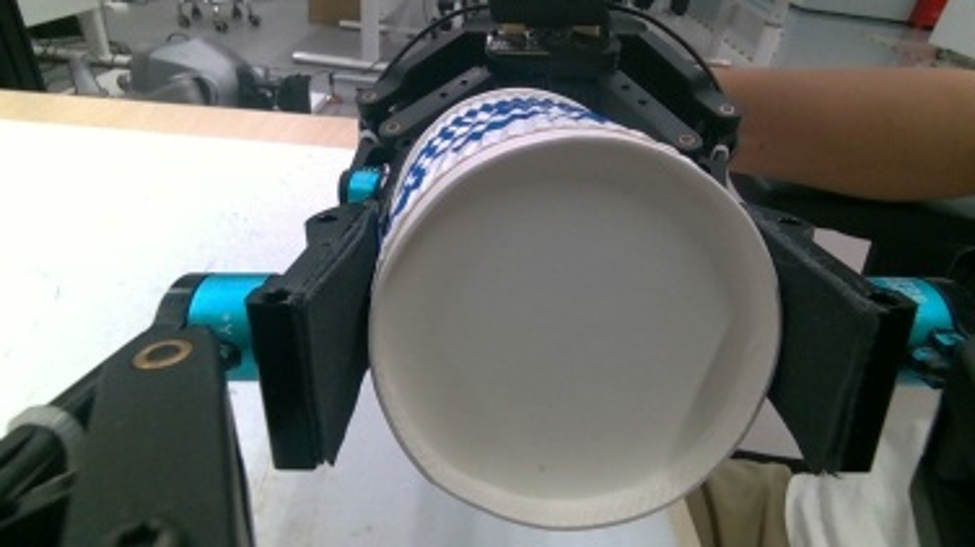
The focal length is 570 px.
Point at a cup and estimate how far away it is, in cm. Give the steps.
Position in the image: (574, 325)
Edges: (475, 505), (649, 140)
Size in pixels = sqrt((649 - 475)^2 + (505 - 140)^2) = 404 px
Actual size: about 5.9 cm
Distance = focal length * actual size / size in pixels = 570 * 5.9 / 404 = 8.3 cm
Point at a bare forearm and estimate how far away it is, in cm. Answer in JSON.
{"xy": [885, 130], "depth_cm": 31.6}
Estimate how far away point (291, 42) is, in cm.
291.7
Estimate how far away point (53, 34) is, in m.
2.369
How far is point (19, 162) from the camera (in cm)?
40.8
